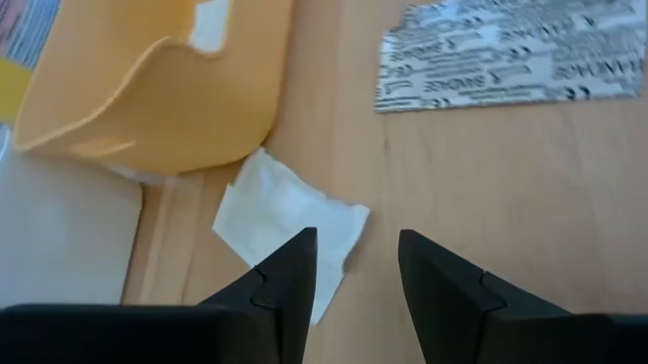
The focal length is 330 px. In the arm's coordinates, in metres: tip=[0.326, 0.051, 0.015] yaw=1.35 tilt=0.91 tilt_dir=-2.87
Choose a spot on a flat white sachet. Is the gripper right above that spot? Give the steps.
Flat white sachet: at (289, 216)
Going straight down, the gripper lands at: (387, 255)
Gap right in the picture ≈ -0.048 m
Gap up in the picture ≈ 0.024 m
Picture right, in the arm's axes = (cos(yaw), sin(yaw)) = (cos(1.35), sin(1.35)) = (0.219, 0.976)
Picture up, in the arm's axes = (-sin(yaw), cos(yaw)) = (-0.976, 0.219)
Move = gap right * picture right + gap up * picture up = -0.048 * (0.219, 0.976) + 0.024 * (-0.976, 0.219) = (-0.034, -0.042) m
Goal = tip + move = (0.326, 0.051) + (-0.034, -0.042) = (0.292, 0.009) m
Length of the move = sqrt((-0.034)^2 + (-0.042)^2) = 0.054 m
Lined up (within 0.02 m)? 0.054 >= 0.02, so no
